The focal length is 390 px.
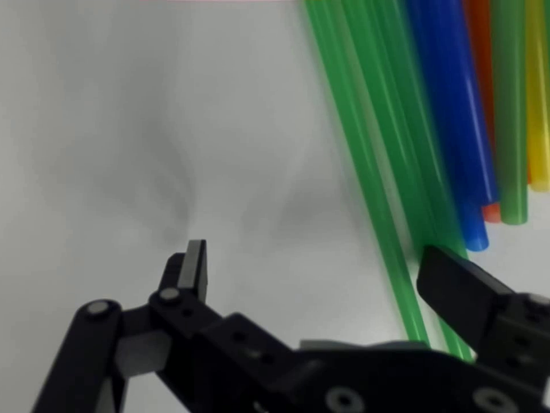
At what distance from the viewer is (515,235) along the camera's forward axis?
0.16 m

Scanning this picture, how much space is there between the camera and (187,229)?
0.539 feet

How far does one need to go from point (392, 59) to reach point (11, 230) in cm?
17.4

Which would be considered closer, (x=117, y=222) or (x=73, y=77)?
(x=73, y=77)

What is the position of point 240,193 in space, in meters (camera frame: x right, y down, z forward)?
(-0.014, -0.005, 0.156)

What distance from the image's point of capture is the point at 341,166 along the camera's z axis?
0.488ft

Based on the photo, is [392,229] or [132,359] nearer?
[132,359]

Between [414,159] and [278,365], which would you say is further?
[414,159]

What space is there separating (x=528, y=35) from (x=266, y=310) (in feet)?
0.45

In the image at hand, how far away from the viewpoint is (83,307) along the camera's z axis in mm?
104

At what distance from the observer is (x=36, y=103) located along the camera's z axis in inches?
5.62

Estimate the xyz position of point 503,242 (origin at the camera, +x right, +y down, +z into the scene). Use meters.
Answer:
(0.086, 0.014, 0.160)

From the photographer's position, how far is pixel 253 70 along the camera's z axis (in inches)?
5.30

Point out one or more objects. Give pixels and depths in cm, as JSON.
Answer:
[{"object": "outermost green straw", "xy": [363, 155], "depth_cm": 14.5}]

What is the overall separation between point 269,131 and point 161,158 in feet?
0.14

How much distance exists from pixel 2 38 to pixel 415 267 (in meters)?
0.18

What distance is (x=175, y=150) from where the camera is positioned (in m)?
0.15

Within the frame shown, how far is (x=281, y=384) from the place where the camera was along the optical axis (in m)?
0.07
